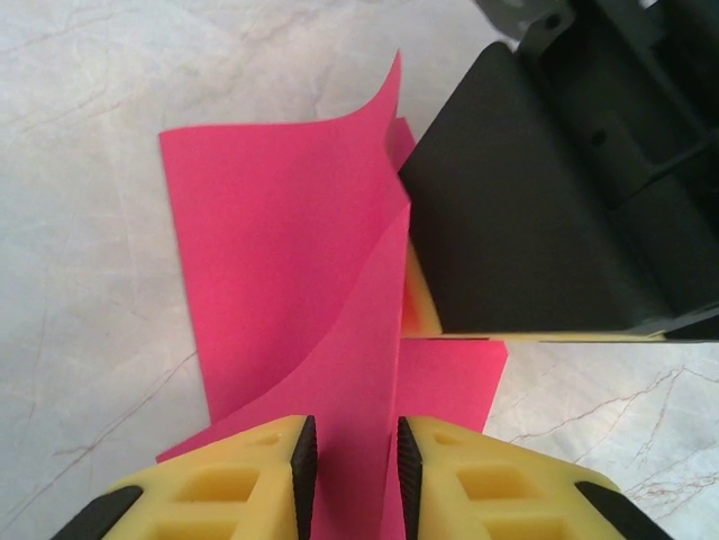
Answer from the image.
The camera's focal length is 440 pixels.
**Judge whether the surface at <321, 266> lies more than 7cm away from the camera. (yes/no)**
Yes

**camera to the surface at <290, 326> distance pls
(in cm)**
13.3cm

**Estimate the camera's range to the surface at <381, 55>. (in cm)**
19.1cm

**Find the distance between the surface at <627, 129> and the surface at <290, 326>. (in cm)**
9.7cm

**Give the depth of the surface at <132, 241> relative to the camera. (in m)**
0.130m

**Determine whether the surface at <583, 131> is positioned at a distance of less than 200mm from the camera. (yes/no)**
Yes

